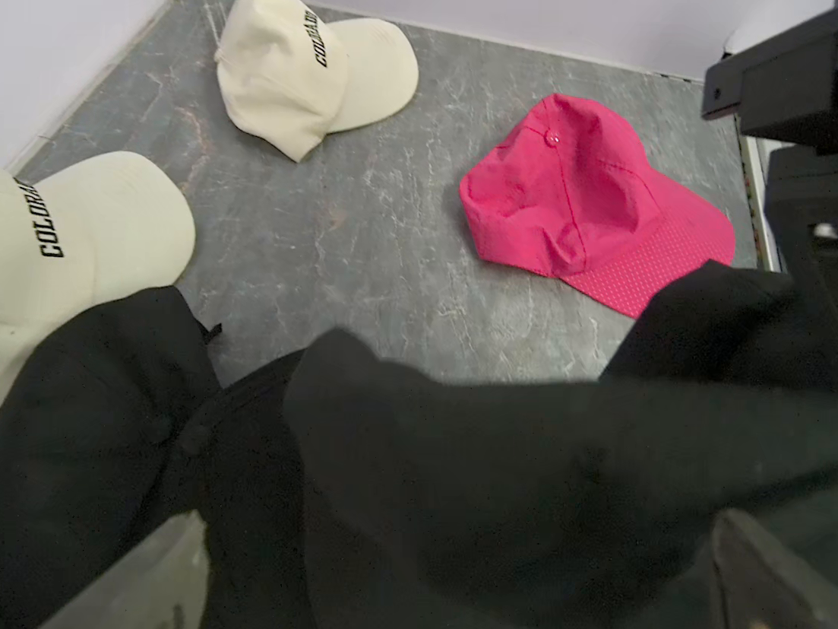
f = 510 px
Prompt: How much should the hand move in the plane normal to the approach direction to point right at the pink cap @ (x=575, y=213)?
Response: Right 0.122 m and down 0.101 m.

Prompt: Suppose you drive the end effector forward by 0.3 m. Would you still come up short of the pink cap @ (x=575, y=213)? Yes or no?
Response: Yes.

